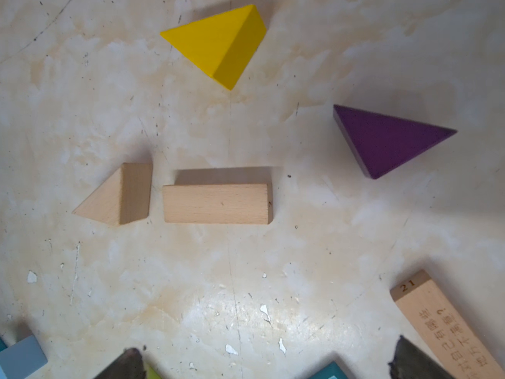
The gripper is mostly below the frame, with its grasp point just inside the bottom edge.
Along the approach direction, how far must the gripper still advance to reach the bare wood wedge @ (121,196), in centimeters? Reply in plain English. Looking down the gripper's axis, the fingertips are behind the bare wood wedge @ (121,196) by 9.4 centimeters.
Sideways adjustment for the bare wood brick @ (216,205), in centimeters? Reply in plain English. The lateral offset of the bare wood brick @ (216,205) from the gripper fingertips is 3.7 centimeters to the left.
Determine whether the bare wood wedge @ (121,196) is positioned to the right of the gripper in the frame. No
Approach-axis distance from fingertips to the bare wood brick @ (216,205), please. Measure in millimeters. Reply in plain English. The bare wood brick @ (216,205) lies ahead of the gripper tips, along the gripper axis, by 91 millimeters.
